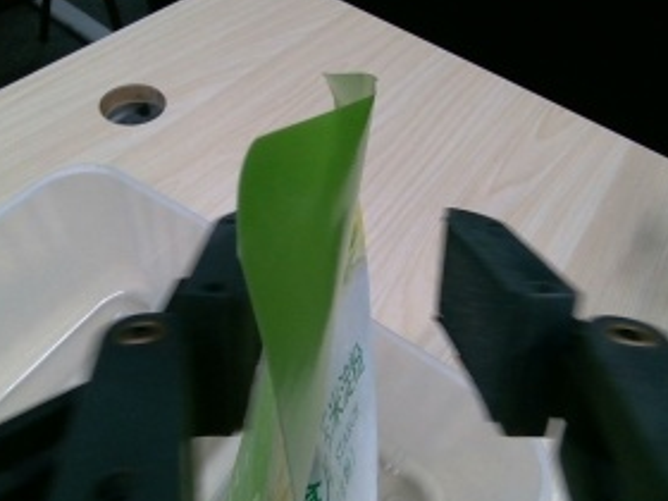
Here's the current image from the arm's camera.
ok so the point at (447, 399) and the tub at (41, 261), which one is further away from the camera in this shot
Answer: the tub at (41, 261)
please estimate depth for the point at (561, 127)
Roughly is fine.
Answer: ~45 cm
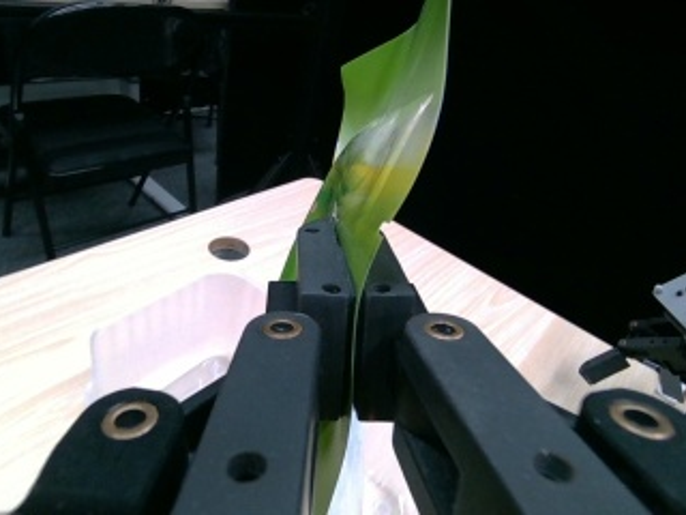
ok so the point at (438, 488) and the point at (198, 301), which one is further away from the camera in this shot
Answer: the point at (198, 301)
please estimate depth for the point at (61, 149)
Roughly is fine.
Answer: ~108 cm
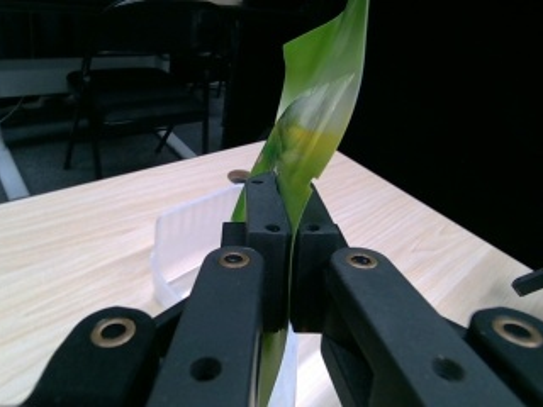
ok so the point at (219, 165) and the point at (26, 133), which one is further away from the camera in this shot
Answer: the point at (26, 133)
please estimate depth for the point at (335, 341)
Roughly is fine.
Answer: ~8 cm
